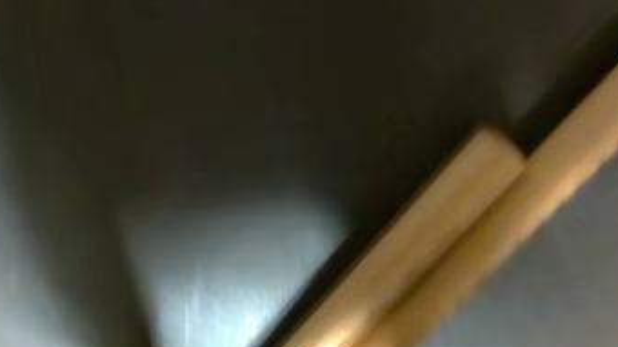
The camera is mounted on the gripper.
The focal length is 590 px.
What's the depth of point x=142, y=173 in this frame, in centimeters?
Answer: It's about 8.0 cm away.
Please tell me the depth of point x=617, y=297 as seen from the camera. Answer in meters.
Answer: 0.097 m.
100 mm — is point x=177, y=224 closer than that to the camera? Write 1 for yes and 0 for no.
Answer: 1
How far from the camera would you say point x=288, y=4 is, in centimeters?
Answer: Its depth is about 7.3 cm.
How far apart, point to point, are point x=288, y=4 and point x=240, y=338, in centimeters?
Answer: ~5.2 cm
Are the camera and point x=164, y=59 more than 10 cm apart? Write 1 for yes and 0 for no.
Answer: 0
